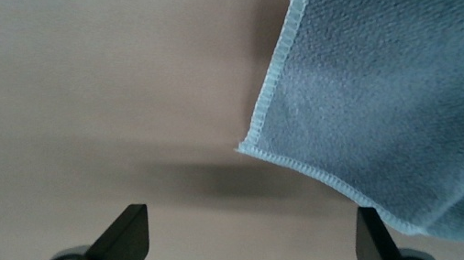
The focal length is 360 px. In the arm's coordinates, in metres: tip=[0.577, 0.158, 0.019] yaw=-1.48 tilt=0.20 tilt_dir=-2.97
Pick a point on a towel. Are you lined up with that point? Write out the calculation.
Towel: at (414, 92)
Going straight down, the gripper lands at: (257, 185)
Gap right in the image ≈ 0.073 m
Gap up in the image ≈ 0.054 m
Image right, in the arm's axes = (cos(yaw), sin(yaw)) = (cos(-1.48), sin(-1.48)) = (0.091, -0.996)
Image up, in the arm's axes = (-sin(yaw), cos(yaw)) = (0.996, 0.091)
Move = gap right × image right + gap up × image up = 0.073 × (0.091, -0.996) + 0.054 × (0.996, 0.091) = (0.060, -0.068) m
Target = tip + move = (0.577, 0.158) + (0.060, -0.068) = (0.637, 0.090) m
Length of the move = √(0.060² + (-0.068)²) = 0.091 m
Lined up (within 0.02 m)? 0.091 ≥ 0.02, so no
